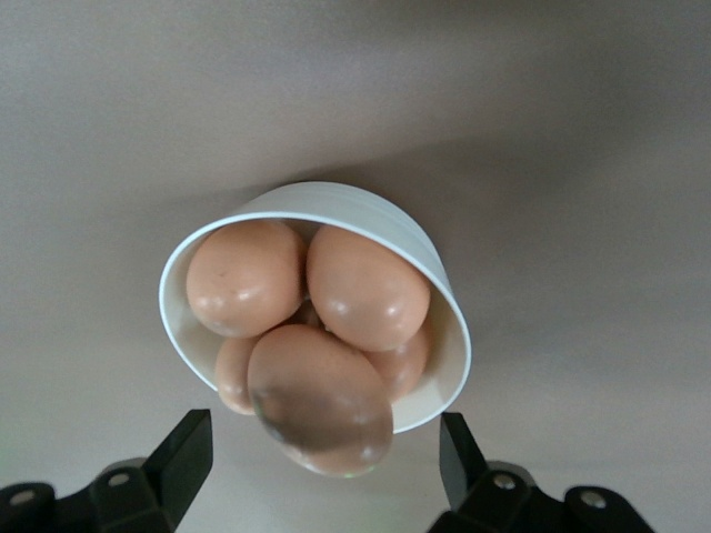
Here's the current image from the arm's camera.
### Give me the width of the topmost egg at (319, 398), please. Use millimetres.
61

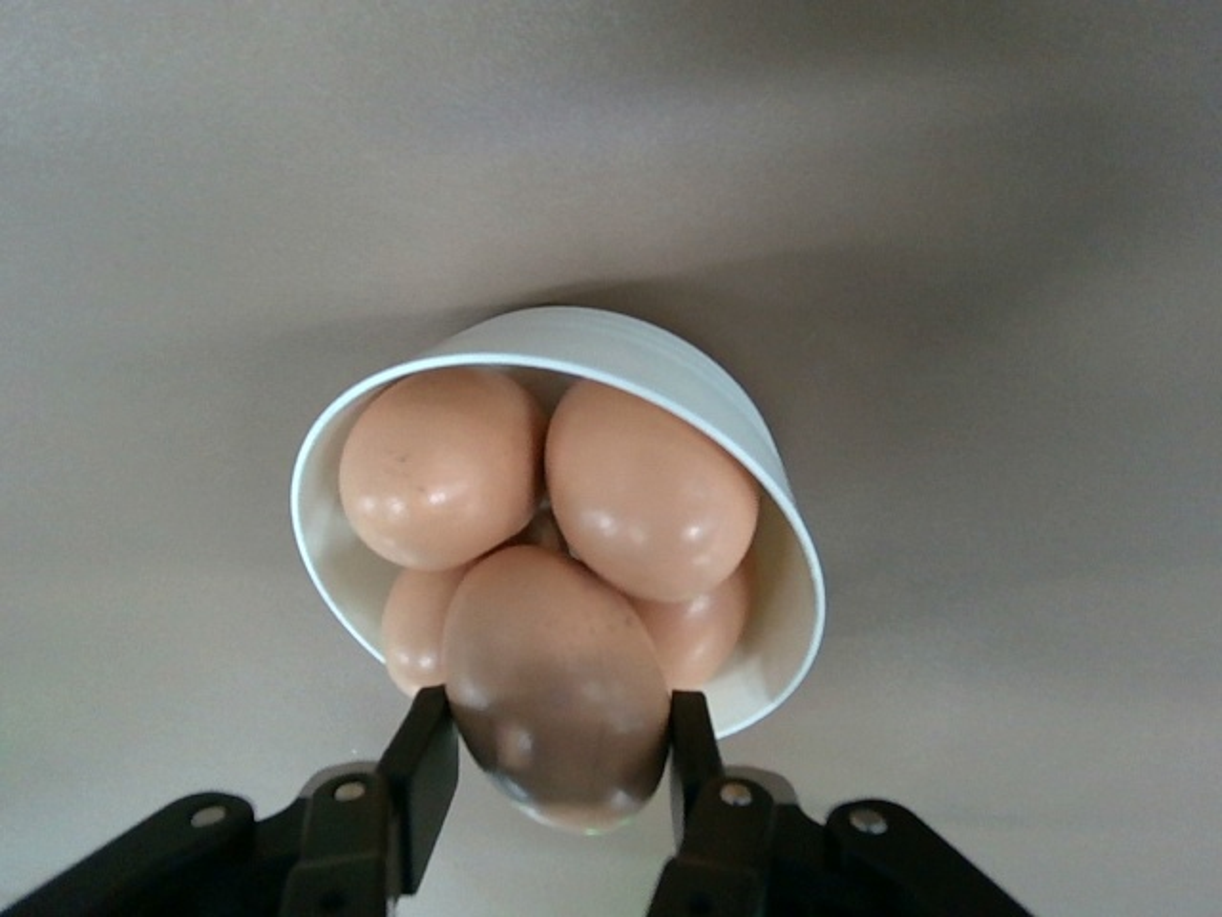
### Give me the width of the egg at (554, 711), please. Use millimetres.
40

